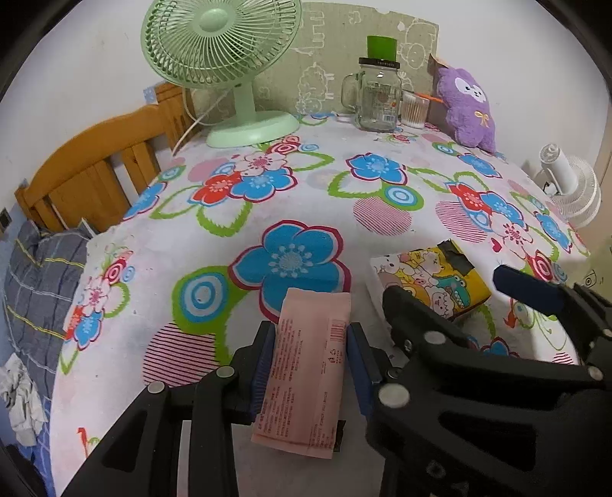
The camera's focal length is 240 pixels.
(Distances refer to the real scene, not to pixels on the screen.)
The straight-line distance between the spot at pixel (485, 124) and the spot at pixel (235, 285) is 54.4 centimeters.
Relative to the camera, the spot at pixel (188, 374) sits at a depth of 11.7 centimeters.
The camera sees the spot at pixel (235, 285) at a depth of 15.8 centimeters.
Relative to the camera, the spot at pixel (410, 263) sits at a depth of 13.4 centimeters.
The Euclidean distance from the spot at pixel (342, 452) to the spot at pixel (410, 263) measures 11.4 centimeters.
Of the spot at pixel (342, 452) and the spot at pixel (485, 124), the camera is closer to the spot at pixel (342, 452).
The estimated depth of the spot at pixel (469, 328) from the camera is 12.8 centimeters.
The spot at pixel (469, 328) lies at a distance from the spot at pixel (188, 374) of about 18.1 centimeters.
